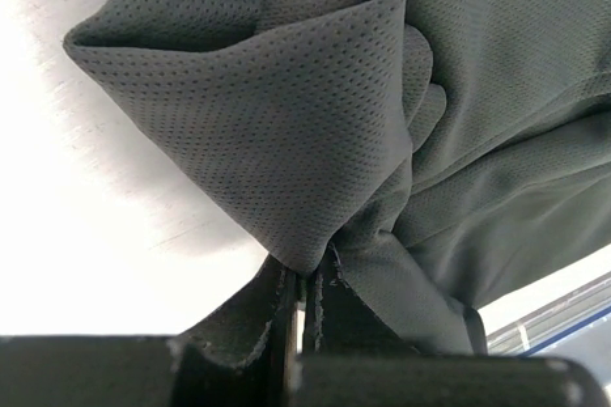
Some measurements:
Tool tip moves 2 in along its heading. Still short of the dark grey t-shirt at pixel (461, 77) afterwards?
no

